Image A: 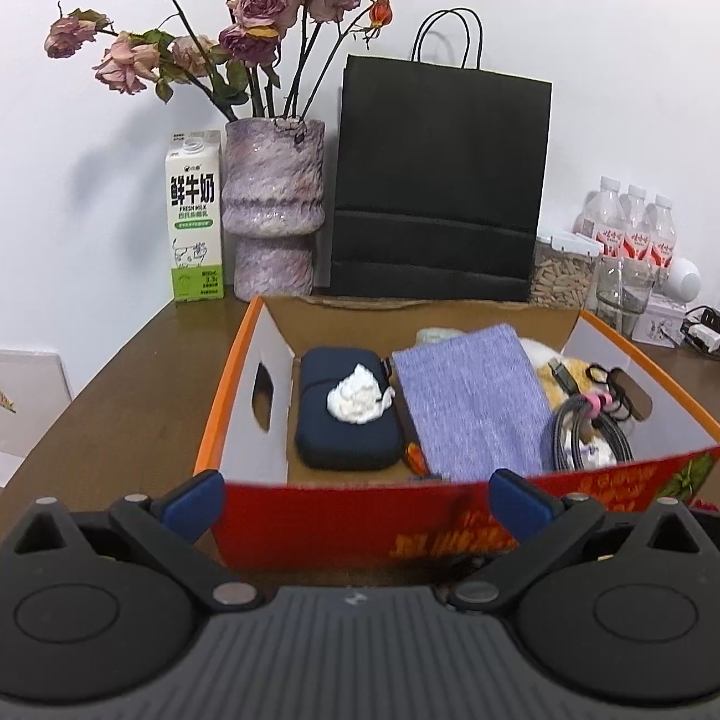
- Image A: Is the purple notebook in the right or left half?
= right
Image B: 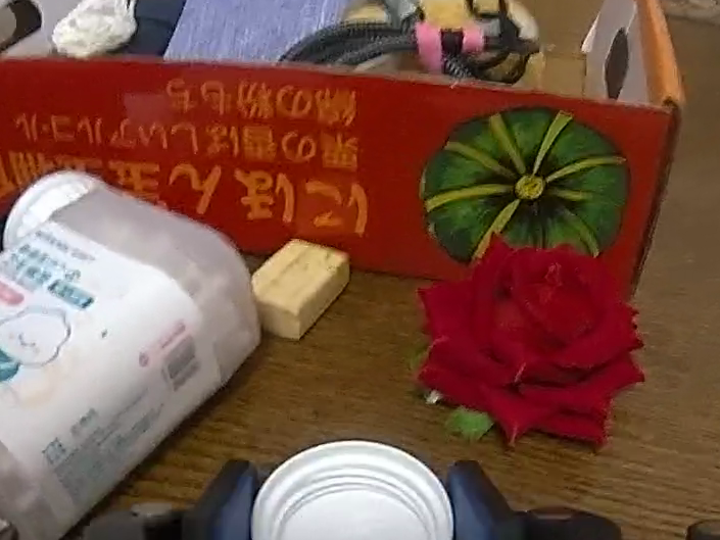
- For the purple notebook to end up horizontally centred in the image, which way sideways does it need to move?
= right
